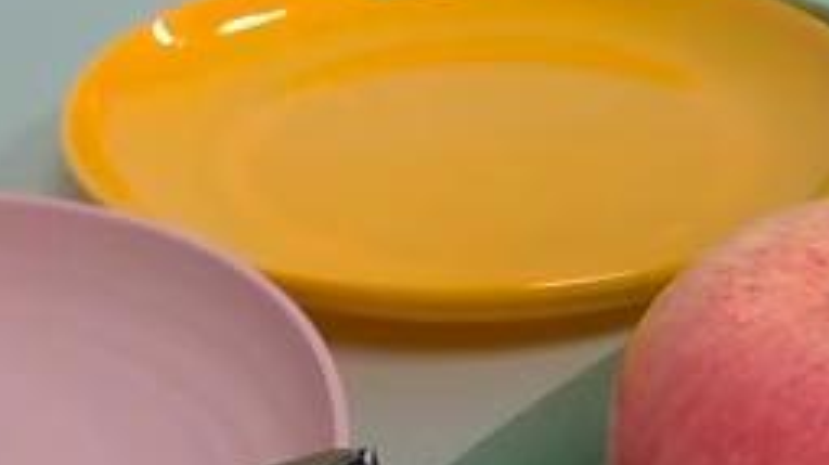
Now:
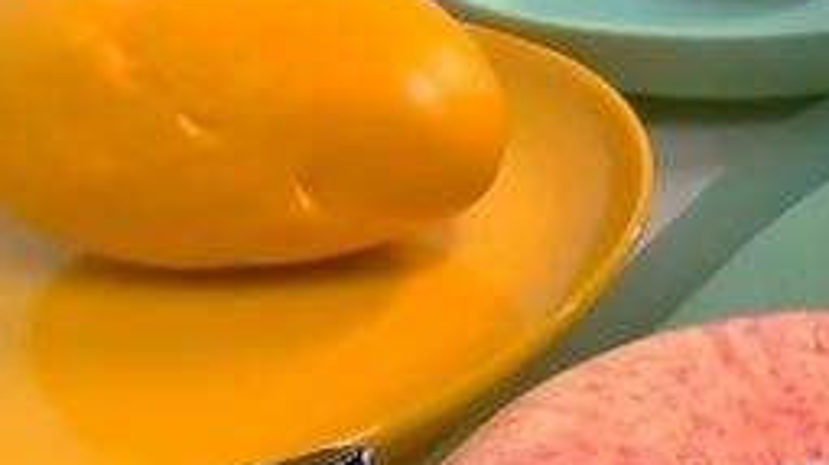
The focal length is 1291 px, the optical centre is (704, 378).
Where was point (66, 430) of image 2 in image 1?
[427, 243]
